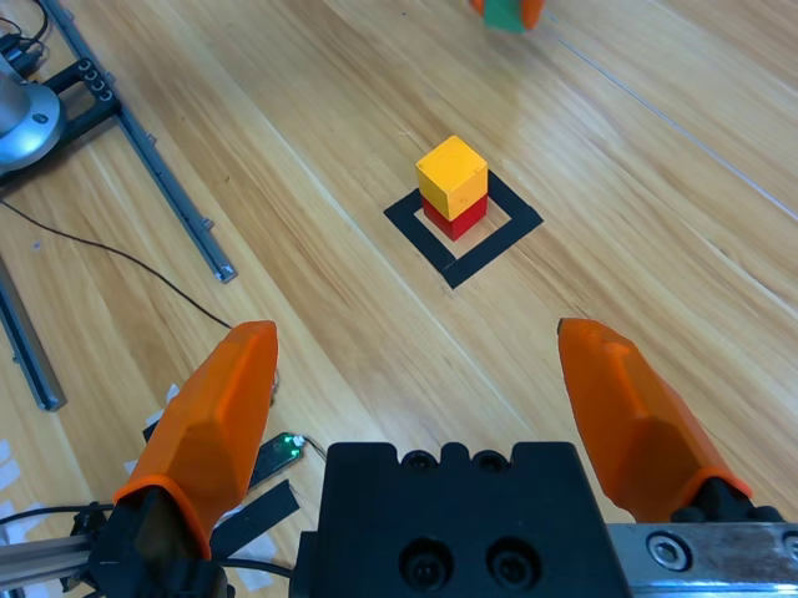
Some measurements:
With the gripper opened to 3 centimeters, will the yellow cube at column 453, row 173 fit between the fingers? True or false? False.
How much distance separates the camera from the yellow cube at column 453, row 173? 14.4 inches.
